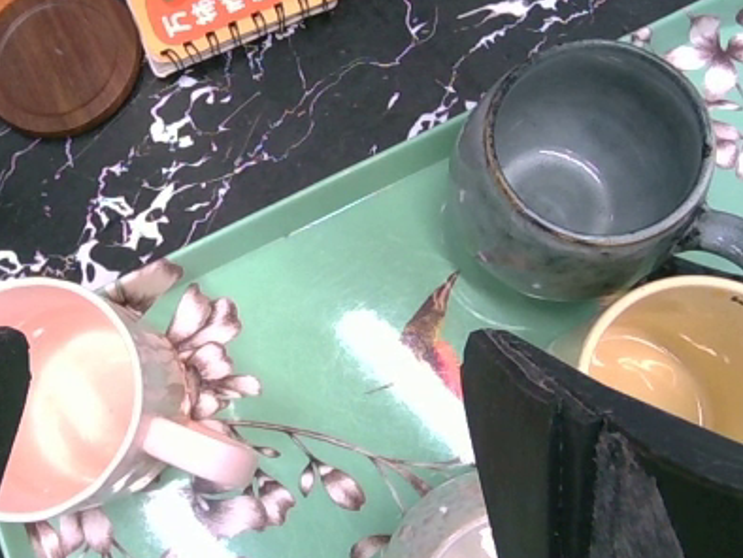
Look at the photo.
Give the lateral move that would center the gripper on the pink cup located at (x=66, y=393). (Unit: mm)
left by 94 millimetres
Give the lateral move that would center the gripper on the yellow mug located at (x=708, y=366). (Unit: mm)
right by 179 millimetres
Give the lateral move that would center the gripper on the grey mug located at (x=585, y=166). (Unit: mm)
right by 151 millimetres
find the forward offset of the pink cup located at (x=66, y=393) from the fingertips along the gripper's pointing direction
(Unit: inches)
3.7 inches
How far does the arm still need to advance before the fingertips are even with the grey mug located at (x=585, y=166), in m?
0.167 metres
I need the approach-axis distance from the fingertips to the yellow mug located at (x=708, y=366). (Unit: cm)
6.9 centimetres
